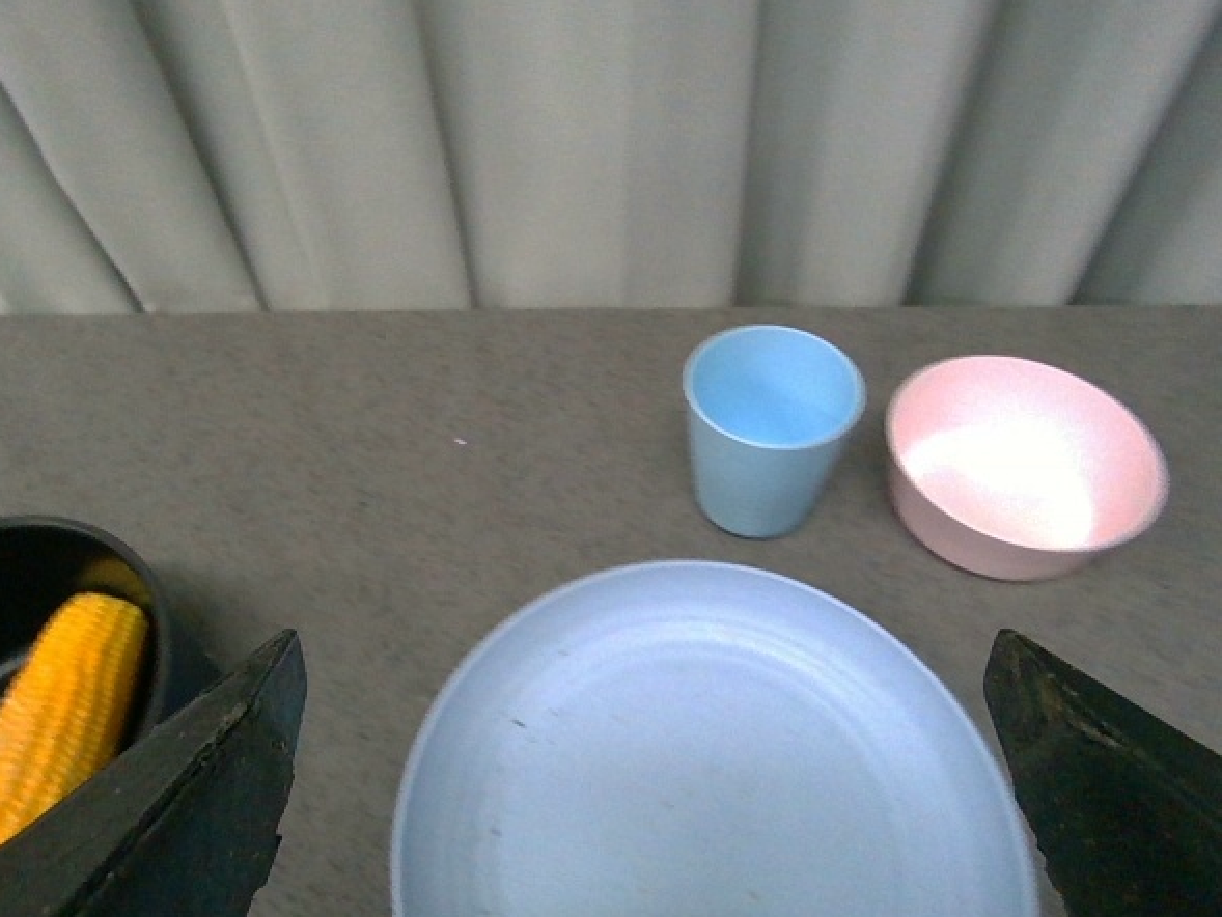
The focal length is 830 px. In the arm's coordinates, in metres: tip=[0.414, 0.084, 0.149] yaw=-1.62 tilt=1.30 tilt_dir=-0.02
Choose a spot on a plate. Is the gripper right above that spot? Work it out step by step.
Plate: pixel (689, 756)
Spot straight below the gripper: below the image
Offset right in the image ~ 0.022 m
Offset up in the image ~ 0.098 m
Image right, in the arm's axes = (cos(yaw), sin(yaw)) = (cos(-1.62), sin(-1.62)) = (-0.049, -0.999)
Image up, in the arm's axes = (-sin(yaw), cos(yaw)) = (0.999, -0.049)
Move = offset right * image right + offset up * image up = 0.022 * (-0.049, -0.999) + 0.098 * (0.999, -0.049) = (0.097, -0.027) m
Goal = tip + move = (0.414, 0.084) + (0.097, -0.027) = (0.511, 0.057) m
Distance to move = sqrt(0.097**2 + (-0.027)**2) = 0.101 m
Lined up (within 0.02 m)? 0.101 >= 0.02, so no
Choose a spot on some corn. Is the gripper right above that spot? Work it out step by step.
Corn: pixel (52, 731)
Spot straight below the gripper: below the image
Offset right in the image ~ -0.227 m
Offset up in the image ~ 0.095 m
Image right, in the arm's axes = (cos(yaw), sin(yaw)) = (cos(-1.62), sin(-1.62)) = (-0.049, -0.999)
Image up, in the arm's axes = (-sin(yaw), cos(yaw)) = (0.999, -0.049)
Move = offset right * image right + offset up * image up = -0.227 * (-0.049, -0.999) + 0.095 * (0.999, -0.049) = (0.106, 0.222) m
Goal = tip + move = (0.414, 0.084) + (0.106, 0.222) = (0.520, 0.306) m
Distance to move = sqrt(0.106**2 + 0.222**2) = 0.246 m
Lined up (within 0.02 m)? 0.246 >= 0.02, so no
